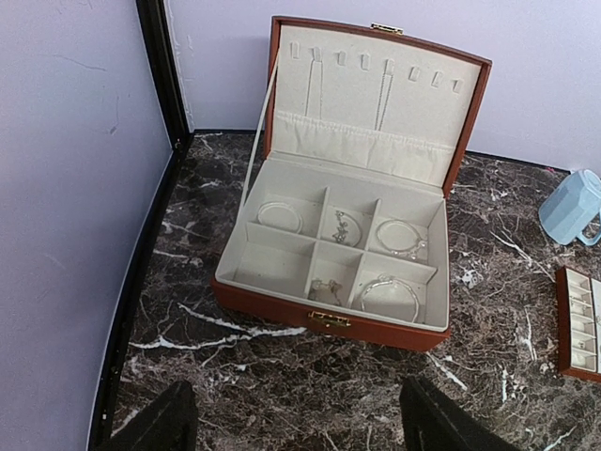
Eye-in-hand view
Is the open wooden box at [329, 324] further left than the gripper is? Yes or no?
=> No
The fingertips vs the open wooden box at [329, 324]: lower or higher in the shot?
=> Lower
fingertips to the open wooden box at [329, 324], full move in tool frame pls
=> Right by 3.1 cm, down by 11.6 cm and forward by 16.8 cm
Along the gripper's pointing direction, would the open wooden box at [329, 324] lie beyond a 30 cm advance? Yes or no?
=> No
